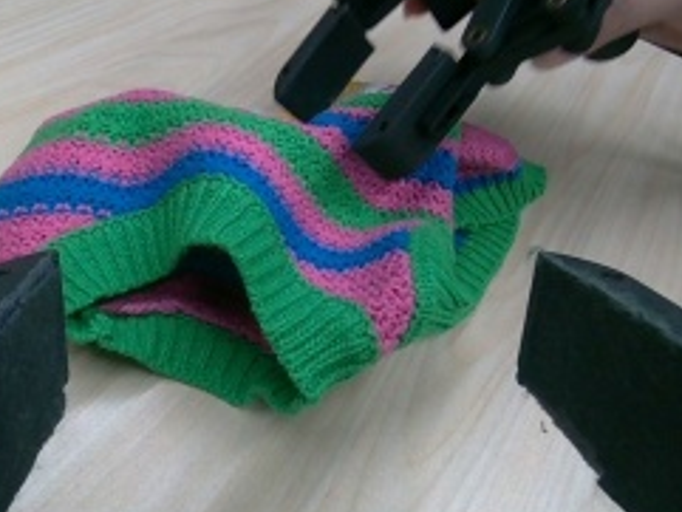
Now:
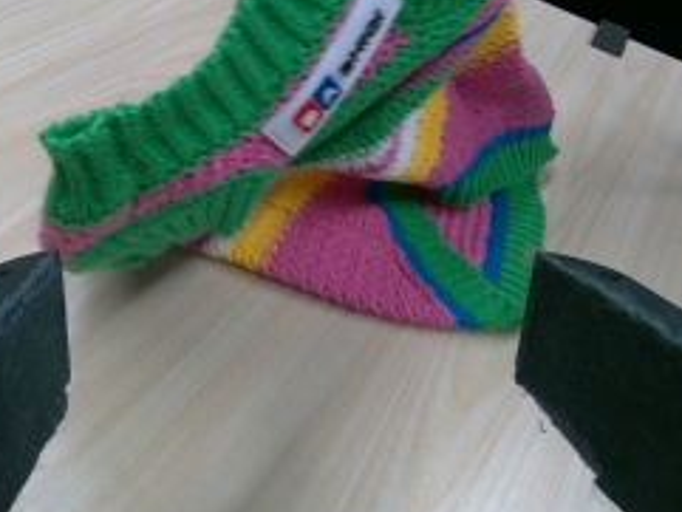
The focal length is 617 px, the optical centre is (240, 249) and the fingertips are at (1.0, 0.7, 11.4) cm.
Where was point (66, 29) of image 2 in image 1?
[77, 6]
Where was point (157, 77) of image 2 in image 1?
[166, 54]
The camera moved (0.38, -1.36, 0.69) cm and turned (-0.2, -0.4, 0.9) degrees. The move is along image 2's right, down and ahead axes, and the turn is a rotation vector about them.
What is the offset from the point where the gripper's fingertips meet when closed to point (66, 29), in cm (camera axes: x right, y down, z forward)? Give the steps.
Same point in image 1: (77, 6)
Lens distortion: small
With the camera's turn undone = (77, 6) rotated by (0.2, 0.4, -0.9) degrees = (78, 7)
Shift in y = 7 - 29 = -22 px
Pixels from centre = 7 - 249 = -242 px
Depth = (focal length · move down - pixels from centre · move ahead) / shift = (617 · (-1.36) - (-242) · 0.69) / (-22) = (-839.12 - (-166.98)) / (-22) = -672.14 / (-22) = 30.6 cm
Right of the camera = (x - centre x) · depth / focal length = (66 - 240) · 30.6 / 617 = -8.6 cm
Down from the camera = (y - centre y) · depth / focal length = (29 - 249) · 30.6 / 617 = -10.9 cm
From the fingertips = (right, down, depth) - fingertips = (-8.6, -10.9, 30.6) - (1.0, 0.7, 11.4) = (-9.6, -11.6, 19.2) cm
Is that point where the fingertips would close? no
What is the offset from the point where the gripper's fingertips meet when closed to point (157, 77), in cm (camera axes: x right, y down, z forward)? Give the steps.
Same point in image 1: (166, 54)
Lens distortion: small
With the camera's turn undone = (166, 54) rotated by (0.2, 0.4, -0.9) degrees = (167, 53)
Shift in y = 53 - 77 = -24 px
Pixels from centre = 53 - 249 = -196 px
Depth = (focal length · move down - pixels from centre · move ahead) / shift = (617 · (-1.36) - (-196) · 0.69) / (-24) = (-839.12 - (-135.24)) / (-24) = -703.88 / (-24) = 29.3 cm
Right of the camera = (x - centre x) · depth / focal length = (157 - 240) · 29.3 / 617 = -3.9 cm
Down from the camera = (y - centre y) · depth / focal length = (77 - 249) · 29.3 / 617 = -8.2 cm
From the fingertips = (right, down, depth) - fingertips = (-3.9, -8.2, 29.3) - (1.0, 0.7, 11.4) = (-4.9, -8.9, 17.9) cm
Is that point where the fingertips would close? no
